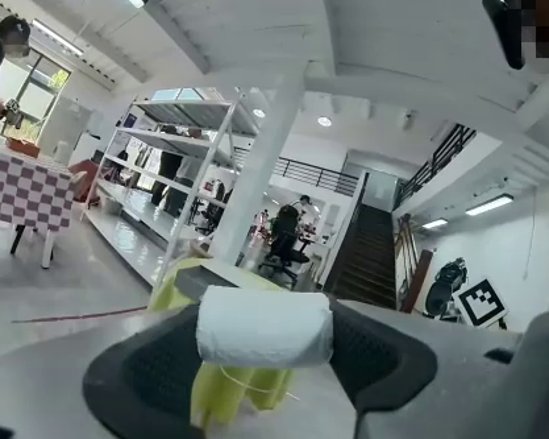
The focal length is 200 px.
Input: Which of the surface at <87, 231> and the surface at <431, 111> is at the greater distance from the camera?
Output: the surface at <87, 231>
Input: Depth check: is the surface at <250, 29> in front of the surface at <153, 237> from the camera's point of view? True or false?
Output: true
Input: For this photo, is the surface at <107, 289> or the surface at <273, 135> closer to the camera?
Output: the surface at <107, 289>
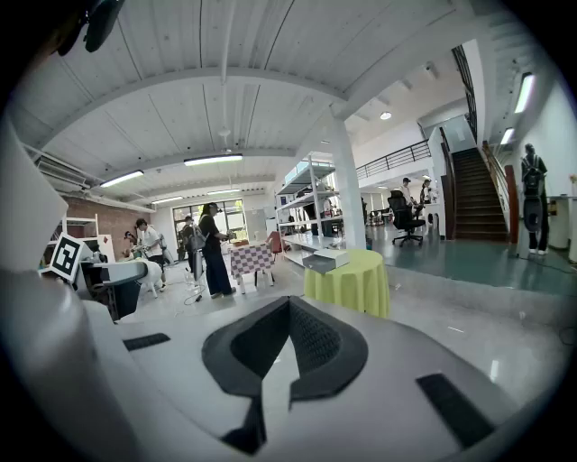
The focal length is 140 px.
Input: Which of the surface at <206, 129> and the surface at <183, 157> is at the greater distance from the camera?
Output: the surface at <183, 157>
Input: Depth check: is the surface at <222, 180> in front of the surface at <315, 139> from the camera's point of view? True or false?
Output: false
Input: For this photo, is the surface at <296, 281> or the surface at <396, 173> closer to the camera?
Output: the surface at <296, 281>
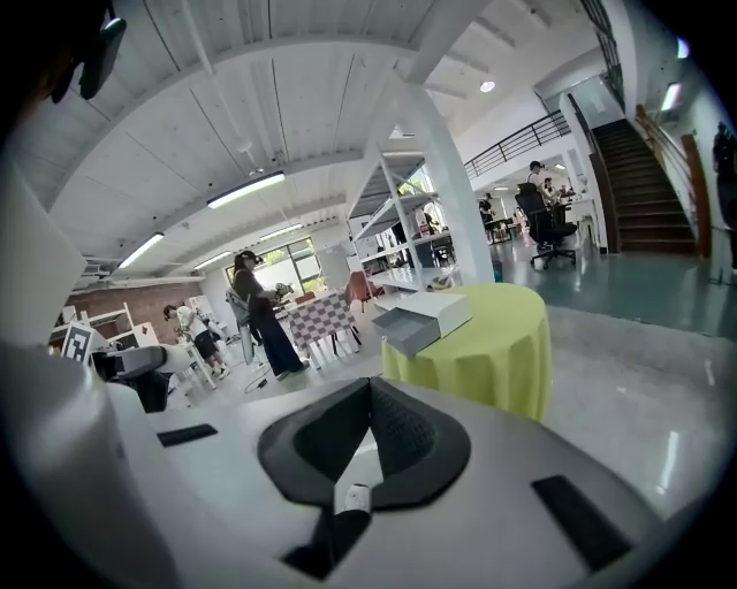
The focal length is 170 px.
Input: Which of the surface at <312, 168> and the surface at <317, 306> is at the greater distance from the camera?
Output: the surface at <312, 168>
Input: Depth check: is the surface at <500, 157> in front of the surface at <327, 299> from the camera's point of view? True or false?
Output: false
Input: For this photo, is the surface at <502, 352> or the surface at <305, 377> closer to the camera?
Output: the surface at <502, 352>
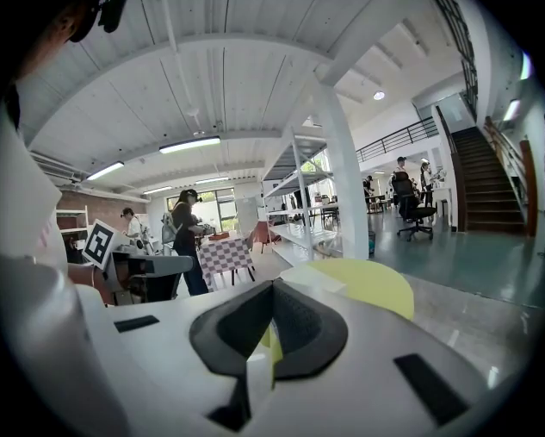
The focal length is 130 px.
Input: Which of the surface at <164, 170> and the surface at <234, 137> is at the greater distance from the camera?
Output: the surface at <164, 170>
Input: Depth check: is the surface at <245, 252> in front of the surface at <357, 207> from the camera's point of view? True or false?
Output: false
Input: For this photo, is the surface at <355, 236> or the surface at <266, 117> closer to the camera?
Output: the surface at <355, 236>
